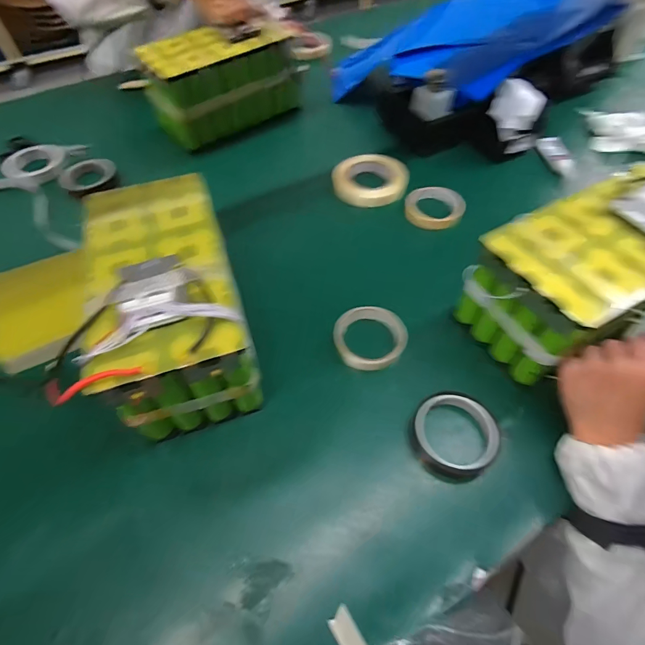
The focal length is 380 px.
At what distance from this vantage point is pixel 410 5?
136.1 centimetres

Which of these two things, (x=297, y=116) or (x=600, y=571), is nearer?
(x=600, y=571)

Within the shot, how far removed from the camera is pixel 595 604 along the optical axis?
355mm

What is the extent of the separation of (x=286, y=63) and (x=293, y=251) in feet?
1.476

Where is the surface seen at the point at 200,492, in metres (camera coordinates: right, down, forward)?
(-0.130, 0.181, 0.402)

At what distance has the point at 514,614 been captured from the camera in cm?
82.3

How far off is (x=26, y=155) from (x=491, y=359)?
88.5 centimetres

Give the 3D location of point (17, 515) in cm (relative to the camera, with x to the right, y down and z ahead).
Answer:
(-30.9, 19.6, 38.2)

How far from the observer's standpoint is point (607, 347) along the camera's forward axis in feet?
1.301

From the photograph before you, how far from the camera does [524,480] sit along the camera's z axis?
16.11 inches

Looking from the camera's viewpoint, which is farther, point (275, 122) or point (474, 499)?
point (275, 122)

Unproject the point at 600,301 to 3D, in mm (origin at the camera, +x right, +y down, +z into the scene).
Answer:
(266, -20, 360)

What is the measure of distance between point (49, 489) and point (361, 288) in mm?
462

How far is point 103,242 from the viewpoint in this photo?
1.365 ft

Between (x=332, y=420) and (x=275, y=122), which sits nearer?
(x=332, y=420)

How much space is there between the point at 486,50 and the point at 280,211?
54.0 centimetres

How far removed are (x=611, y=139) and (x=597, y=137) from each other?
0.025 m

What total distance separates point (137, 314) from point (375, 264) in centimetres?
38.2

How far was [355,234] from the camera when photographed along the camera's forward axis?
0.630m

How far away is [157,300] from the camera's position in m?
0.347

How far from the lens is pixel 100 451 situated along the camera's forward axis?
42.0 cm
